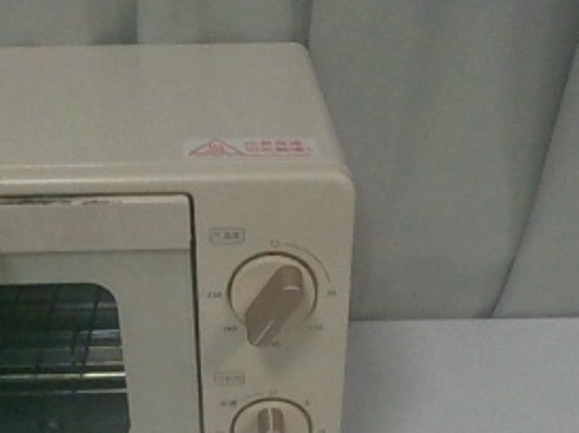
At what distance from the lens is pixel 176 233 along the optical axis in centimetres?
32.8

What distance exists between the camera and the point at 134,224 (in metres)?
0.32

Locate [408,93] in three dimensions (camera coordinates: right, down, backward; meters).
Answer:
(0.071, -0.073, -0.525)

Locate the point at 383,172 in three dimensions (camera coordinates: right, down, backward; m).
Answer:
(0.060, -0.028, -0.552)

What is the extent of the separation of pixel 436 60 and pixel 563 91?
85 mm

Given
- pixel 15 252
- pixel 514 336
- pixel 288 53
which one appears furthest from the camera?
pixel 514 336

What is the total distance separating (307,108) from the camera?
39.5 centimetres

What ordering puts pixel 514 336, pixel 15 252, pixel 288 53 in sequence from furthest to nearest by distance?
pixel 514 336 → pixel 288 53 → pixel 15 252

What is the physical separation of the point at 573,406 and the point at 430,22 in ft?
0.83

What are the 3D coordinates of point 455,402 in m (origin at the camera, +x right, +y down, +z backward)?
(0.105, 0.118, -0.533)

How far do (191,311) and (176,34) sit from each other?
0.690 ft

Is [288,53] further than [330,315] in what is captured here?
Yes

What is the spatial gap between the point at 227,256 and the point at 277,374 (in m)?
0.06

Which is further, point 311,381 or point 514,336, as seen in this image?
point 514,336

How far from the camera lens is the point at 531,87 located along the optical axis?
0.54 metres

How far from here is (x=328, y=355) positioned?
1.180 ft

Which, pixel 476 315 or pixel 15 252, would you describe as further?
pixel 476 315

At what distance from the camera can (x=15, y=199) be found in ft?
1.04

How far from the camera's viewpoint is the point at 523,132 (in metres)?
0.55

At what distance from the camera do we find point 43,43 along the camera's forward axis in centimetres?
49.1

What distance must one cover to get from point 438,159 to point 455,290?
108 millimetres

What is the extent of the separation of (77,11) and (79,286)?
20.4 centimetres

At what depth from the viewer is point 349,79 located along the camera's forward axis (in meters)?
0.51
